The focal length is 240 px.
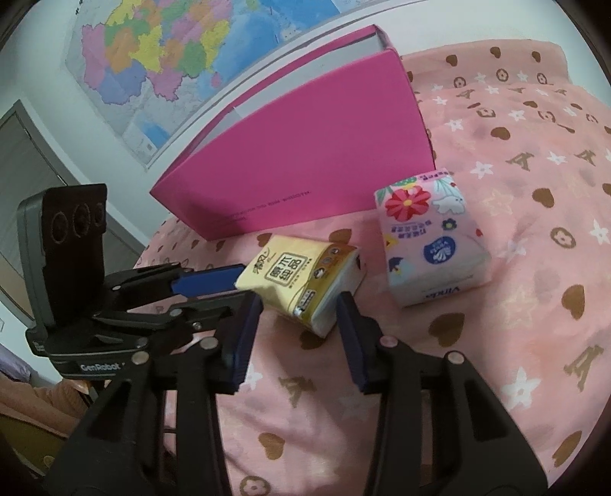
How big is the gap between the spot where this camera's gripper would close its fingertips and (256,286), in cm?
3.0

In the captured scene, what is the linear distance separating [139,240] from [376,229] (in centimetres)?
156.2

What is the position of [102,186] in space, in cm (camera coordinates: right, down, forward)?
(-15.4, -4.2, 13.6)

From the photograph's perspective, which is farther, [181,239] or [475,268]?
[181,239]

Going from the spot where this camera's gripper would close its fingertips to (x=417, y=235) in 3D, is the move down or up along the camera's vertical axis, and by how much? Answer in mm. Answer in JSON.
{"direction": "up", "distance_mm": 38}

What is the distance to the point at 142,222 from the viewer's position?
114.2cm

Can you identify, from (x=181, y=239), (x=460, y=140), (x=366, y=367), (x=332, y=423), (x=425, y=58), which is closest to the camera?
(x=366, y=367)

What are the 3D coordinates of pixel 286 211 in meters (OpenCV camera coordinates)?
(-0.008, -0.025, 0.206)

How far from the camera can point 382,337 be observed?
0.08m

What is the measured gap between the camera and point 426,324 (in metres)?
0.10

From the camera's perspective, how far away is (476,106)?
0.17 metres

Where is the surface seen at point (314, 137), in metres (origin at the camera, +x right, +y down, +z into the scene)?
(0.012, -0.063, 0.136)

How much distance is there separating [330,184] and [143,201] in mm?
1076

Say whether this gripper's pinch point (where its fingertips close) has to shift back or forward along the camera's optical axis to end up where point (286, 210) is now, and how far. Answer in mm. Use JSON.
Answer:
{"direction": "forward", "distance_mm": 75}

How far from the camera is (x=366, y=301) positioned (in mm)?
128

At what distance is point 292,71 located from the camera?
296 millimetres

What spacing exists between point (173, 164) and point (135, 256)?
4.349ft

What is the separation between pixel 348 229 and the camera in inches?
6.86

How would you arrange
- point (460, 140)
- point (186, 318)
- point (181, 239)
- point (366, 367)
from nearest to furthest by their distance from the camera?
point (366, 367) < point (186, 318) < point (460, 140) < point (181, 239)

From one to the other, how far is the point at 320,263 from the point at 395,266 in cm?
4.1

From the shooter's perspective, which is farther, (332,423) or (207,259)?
(207,259)

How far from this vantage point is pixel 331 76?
0.10m

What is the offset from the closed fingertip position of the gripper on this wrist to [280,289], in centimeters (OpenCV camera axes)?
(-1.0, -0.9, 0.1)

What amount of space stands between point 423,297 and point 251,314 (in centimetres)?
8.2

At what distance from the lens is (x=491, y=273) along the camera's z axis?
0.09 m

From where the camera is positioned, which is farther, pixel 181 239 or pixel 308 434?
pixel 181 239

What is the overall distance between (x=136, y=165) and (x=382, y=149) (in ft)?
2.98
